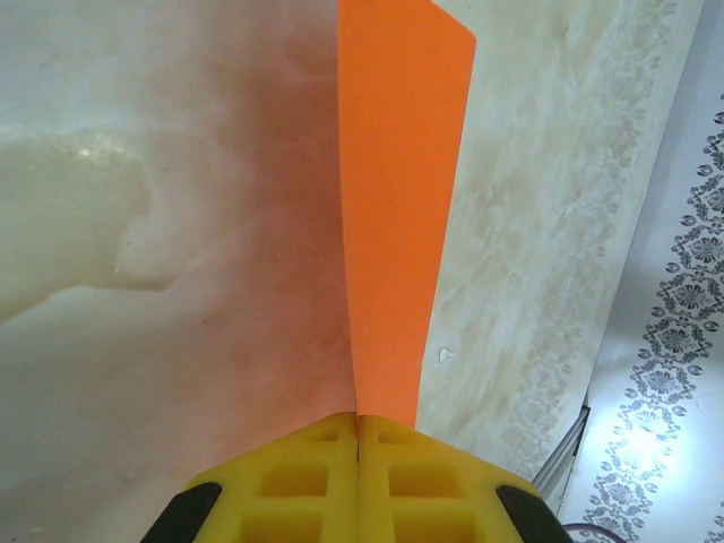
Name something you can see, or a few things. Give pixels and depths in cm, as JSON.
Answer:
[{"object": "orange paper", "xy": [396, 226], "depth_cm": 13.0}]

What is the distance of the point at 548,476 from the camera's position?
1.688 ft

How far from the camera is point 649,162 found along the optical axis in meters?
0.472

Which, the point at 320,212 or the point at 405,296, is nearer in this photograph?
the point at 320,212

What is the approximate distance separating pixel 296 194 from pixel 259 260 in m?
0.018

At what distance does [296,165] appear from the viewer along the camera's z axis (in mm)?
102

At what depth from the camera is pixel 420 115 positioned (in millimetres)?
125

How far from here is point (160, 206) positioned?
80mm

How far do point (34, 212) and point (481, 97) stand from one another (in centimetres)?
14.2

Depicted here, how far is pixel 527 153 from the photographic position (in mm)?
205

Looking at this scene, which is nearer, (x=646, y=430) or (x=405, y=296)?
(x=405, y=296)

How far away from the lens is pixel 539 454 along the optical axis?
0.436 metres

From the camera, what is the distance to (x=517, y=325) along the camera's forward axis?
26.5 cm

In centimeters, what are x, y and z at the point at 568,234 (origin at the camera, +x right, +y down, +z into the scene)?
(14.4, -2.7, 29.8)

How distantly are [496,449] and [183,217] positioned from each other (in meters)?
0.288

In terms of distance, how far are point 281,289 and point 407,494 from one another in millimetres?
56

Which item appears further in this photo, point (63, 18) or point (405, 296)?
point (405, 296)

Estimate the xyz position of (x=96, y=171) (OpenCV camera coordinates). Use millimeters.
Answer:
(-41, -17, 71)
